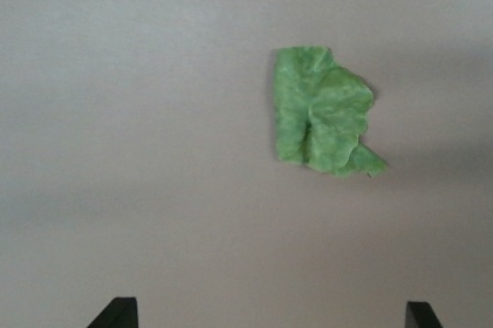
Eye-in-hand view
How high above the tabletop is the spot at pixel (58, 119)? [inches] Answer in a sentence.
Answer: It's 0.0 in up.
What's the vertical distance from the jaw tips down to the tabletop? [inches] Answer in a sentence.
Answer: The drop is 10.4 in.
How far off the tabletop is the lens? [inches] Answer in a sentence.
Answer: It's 16.0 in up.
